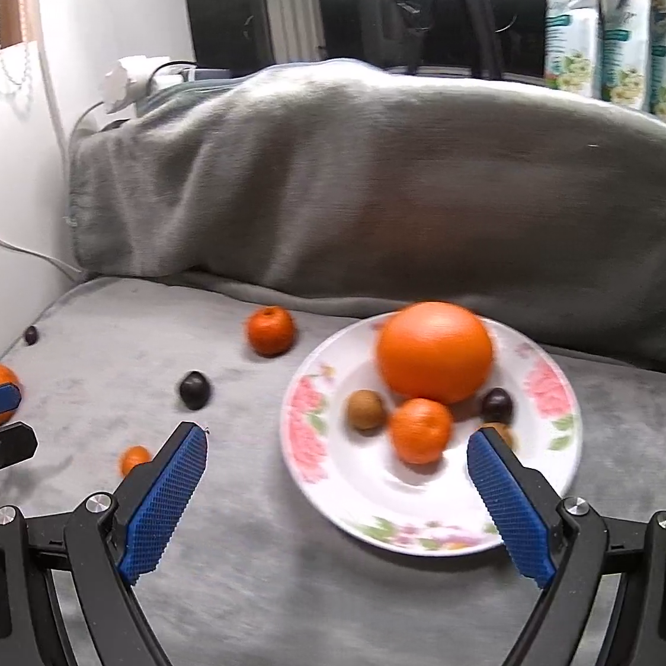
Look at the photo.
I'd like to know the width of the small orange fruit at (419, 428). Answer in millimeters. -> 35
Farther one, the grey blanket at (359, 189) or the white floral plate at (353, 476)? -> grey blanket
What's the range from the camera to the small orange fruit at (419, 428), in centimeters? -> 19
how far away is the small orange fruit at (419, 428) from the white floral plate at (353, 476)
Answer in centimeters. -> 5
